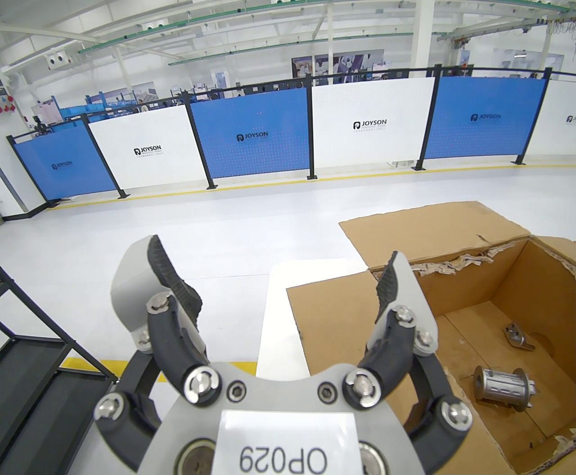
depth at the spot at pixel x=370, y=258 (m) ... 0.31
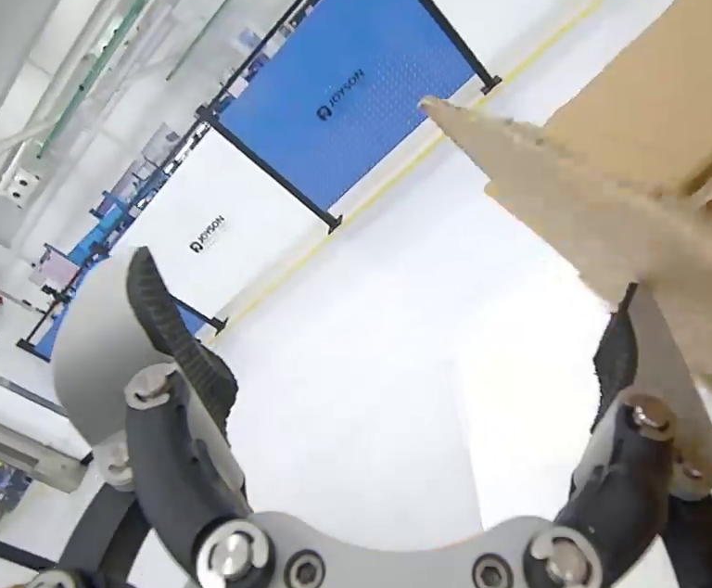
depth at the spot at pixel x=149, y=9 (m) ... 8.03
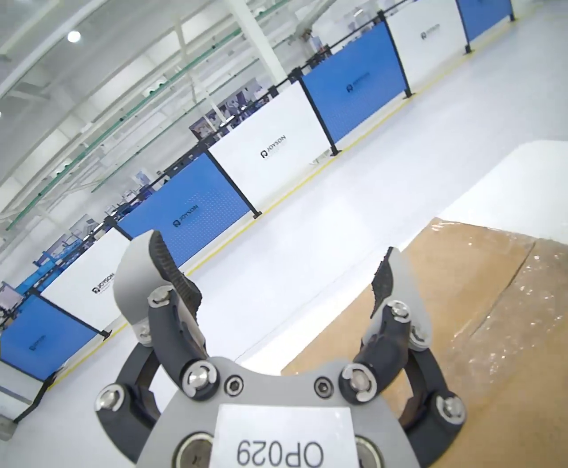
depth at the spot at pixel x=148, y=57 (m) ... 5.77
